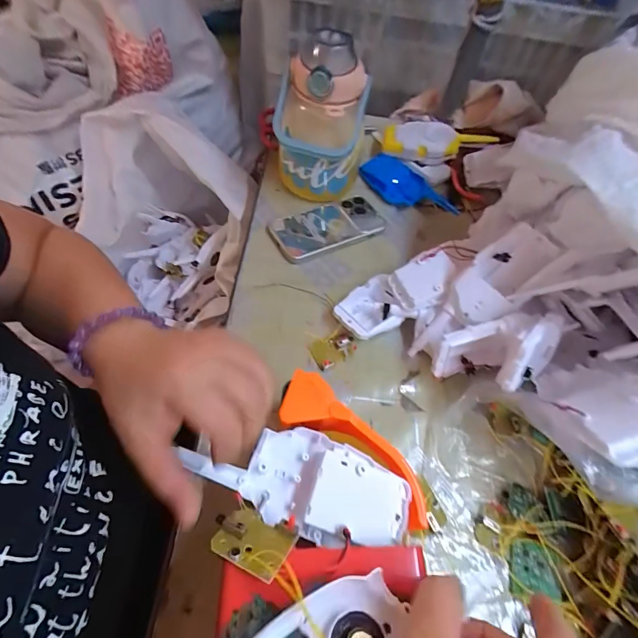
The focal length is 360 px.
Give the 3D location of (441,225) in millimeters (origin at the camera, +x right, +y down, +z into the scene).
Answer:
(171, -131, 504)

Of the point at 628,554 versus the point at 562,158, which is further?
the point at 562,158

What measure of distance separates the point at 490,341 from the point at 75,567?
38.4cm

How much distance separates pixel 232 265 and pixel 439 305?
0.276m

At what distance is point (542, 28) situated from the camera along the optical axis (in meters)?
0.619

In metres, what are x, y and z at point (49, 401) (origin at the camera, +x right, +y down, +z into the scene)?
(-0.160, 0.049, 0.214)

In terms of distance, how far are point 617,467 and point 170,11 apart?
2.908 feet

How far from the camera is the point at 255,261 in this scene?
45.1 cm

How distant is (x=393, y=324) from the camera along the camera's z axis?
0.392 meters

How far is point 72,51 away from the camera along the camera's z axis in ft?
2.126

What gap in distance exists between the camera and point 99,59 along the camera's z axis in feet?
2.037

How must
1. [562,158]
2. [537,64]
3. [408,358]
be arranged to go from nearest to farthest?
[562,158] → [408,358] → [537,64]

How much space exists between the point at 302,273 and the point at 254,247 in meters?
0.077

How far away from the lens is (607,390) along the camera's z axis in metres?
0.295

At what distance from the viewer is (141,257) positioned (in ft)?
2.104

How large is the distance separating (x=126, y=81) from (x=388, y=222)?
1.878ft

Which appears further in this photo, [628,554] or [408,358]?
[408,358]

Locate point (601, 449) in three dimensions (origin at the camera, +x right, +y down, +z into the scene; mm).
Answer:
(203, 94, 259)

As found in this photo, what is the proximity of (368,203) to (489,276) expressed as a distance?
211mm

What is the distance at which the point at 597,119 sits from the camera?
1.012 feet

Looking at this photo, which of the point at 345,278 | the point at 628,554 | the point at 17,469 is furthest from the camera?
the point at 345,278

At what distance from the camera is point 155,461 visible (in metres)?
0.195

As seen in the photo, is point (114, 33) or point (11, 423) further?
point (114, 33)
